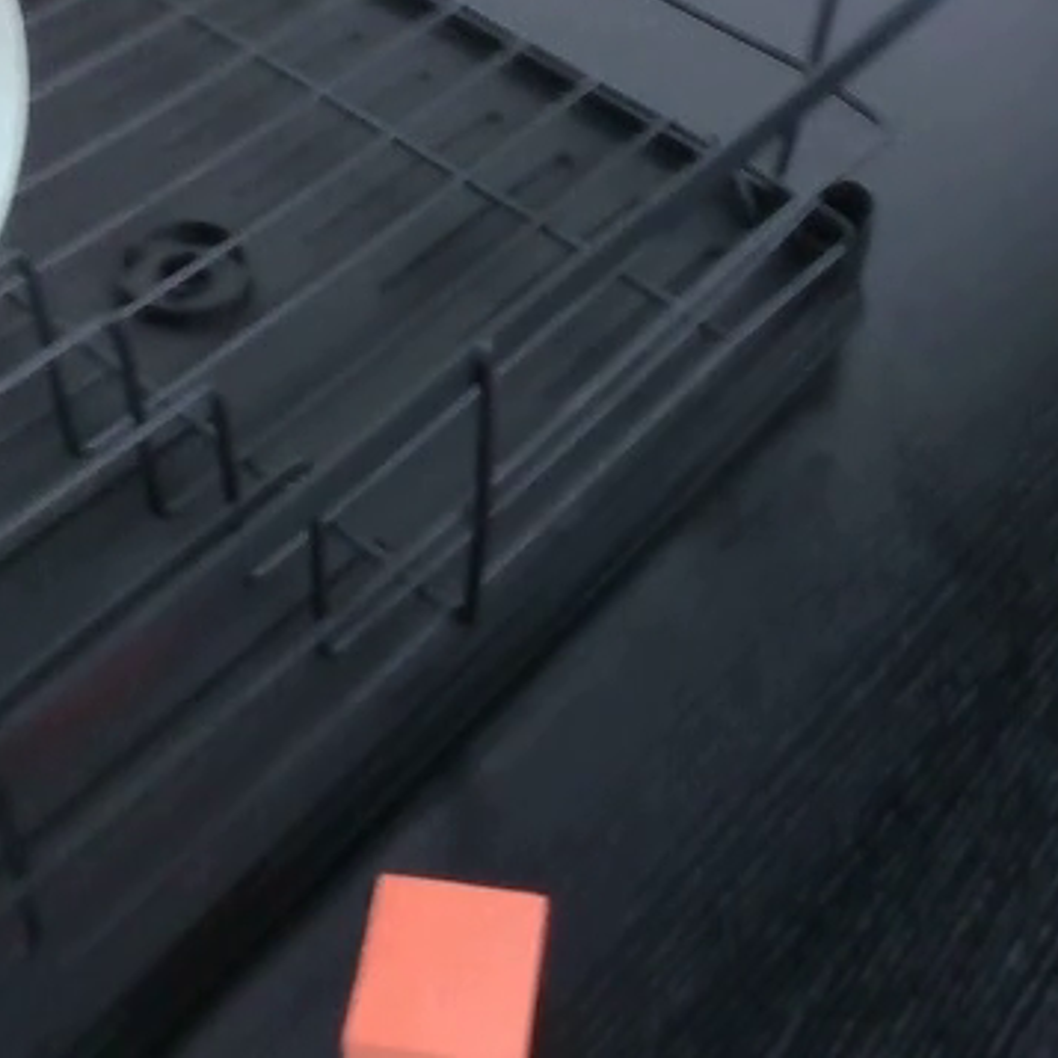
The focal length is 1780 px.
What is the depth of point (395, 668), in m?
0.453
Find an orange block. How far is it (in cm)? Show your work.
Location: (448, 970)
Edges: (357, 963), (536, 987)
Apparent size = sqrt((536 - 357)^2 + (987 - 963)^2) = 181 px
Physical size ≈ 3.8 cm
Distance = focal length * physical size / apparent size = 1780 * 3.8 / 181 = 37.4 cm
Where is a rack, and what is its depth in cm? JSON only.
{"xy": [487, 229], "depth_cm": 58.8}
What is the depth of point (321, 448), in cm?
51.3
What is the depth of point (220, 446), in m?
0.481
